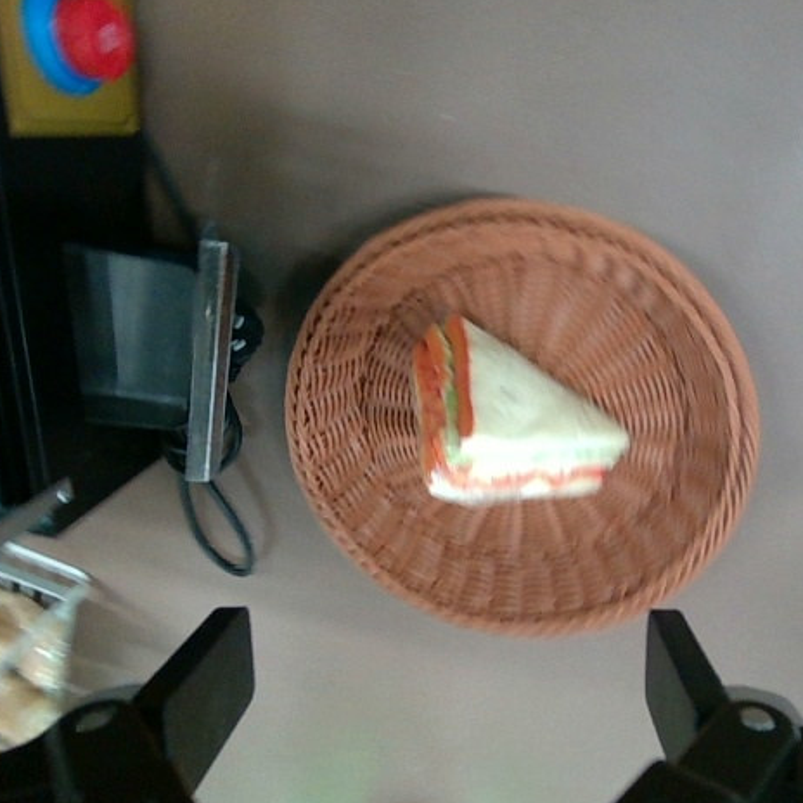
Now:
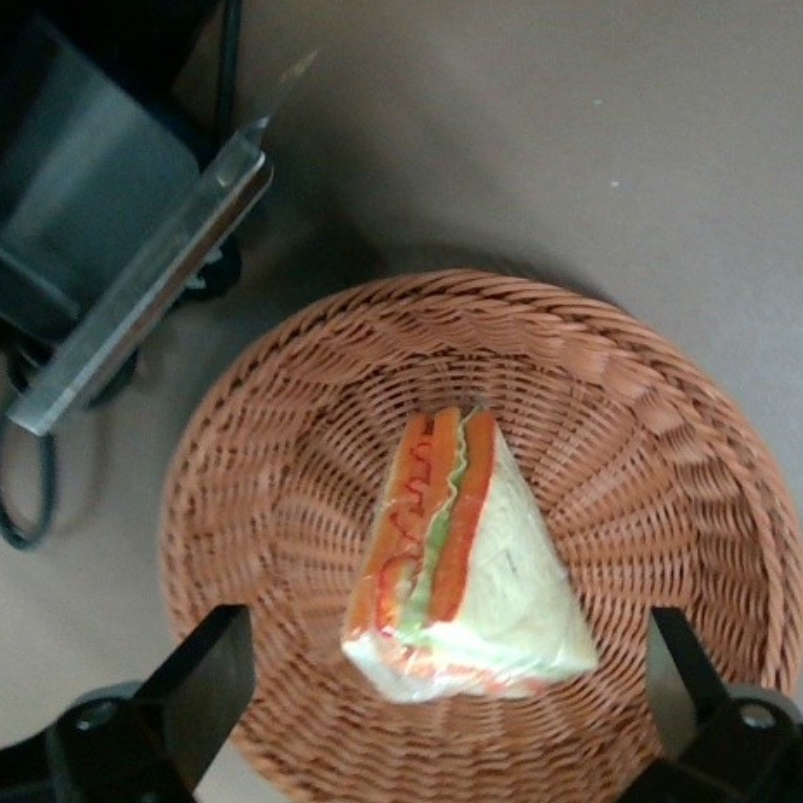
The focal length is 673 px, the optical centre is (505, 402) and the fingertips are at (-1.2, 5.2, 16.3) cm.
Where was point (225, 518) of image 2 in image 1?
[346, 479]
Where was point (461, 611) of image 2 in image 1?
[476, 431]
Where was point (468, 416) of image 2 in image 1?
[444, 323]
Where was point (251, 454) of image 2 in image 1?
[335, 430]
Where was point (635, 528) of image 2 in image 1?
[600, 332]
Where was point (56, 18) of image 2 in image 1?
[74, 238]
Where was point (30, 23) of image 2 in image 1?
[63, 253]
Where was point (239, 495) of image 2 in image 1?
[345, 461]
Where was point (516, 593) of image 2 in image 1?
[521, 412]
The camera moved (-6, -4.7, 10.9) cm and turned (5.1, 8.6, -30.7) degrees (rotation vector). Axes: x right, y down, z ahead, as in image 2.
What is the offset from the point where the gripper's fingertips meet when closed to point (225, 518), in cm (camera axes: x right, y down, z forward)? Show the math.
Match in image 1: (346, 479)
Lens distortion: small
Without the rotation = (346, 479) rotated by (-5.1, -8.6, 30.7) degrees = (203, 417)
Disparity in y = 417 - 518 = -101 px
Pixels from centre = 417 - 402 = 15 px
Depth = (focal length * move down - pixels from centre * move ahead) / disparity = (673 * (-4.7) - 15 * 10.9) / (-101) = (-3163.1 - 163.5) / (-101) = -3326.6 / (-101) = 32.9 cm
Right of the camera = (x - centre x) * depth / focal length = (225 - 505) * 32.9 / 673 = -13.7 cm
Down from the camera = (y - centre y) * depth / focal length = (518 - 402) * 32.9 / 673 = 5.7 cm
From the fingertips = (right, down, depth) - fingertips = (-13.7, 5.7, 32.9) - (-1.2, 5.2, 16.3) = (-12.5, 0.5, 16.6) cm
Between the fingers? no
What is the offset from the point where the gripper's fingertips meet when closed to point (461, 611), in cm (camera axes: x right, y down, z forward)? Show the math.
Match in image 1: (476, 431)
Lens distortion: small
Without the rotation = (476, 431) rotated by (-5.1, -8.6, 30.7) degrees = (351, 443)
Disparity in y = 443 - 611 = -168 px
Pixels from centre = 443 - 402 = 41 px
Depth = (focal length * move down - pixels from centre * move ahead) / disparity = (673 * (-4.7) - 41 * 10.9) / (-168) = (-3163.1 - 446.9) / (-168) = -3610 / (-168) = 21.5 cm
Right of the camera = (x - centre x) * depth / focal length = (461 - 505) * 21.5 / 673 = -1.4 cm
Down from the camera = (y - centre y) * depth / focal length = (611 - 402) * 21.5 / 673 = 6.7 cm
From the fingertips = (right, down, depth) - fingertips = (-1.4, 6.7, 21.5) - (-1.2, 5.2, 16.3) = (-0.2, 1.5, 5.2) cm
Between the fingers? no
